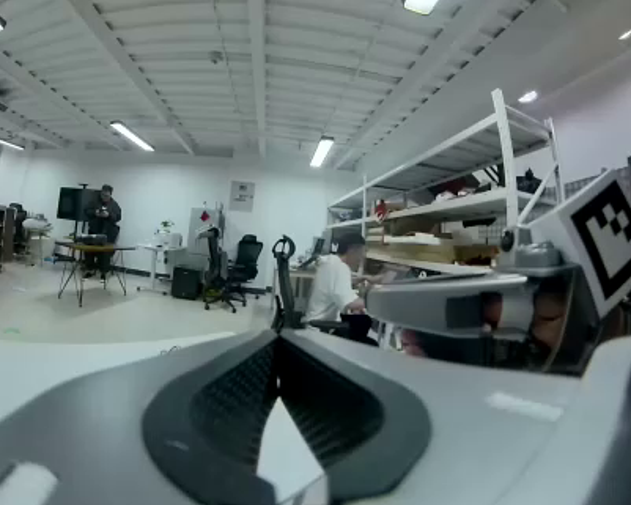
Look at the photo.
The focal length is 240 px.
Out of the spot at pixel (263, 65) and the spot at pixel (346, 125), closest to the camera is the spot at pixel (263, 65).
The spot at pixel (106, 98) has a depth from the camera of 2.1 metres.
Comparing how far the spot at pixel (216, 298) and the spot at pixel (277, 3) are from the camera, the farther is the spot at pixel (216, 298).
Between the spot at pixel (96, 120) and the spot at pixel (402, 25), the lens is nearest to the spot at pixel (402, 25).
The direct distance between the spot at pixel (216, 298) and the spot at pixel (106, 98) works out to 3.4 metres.
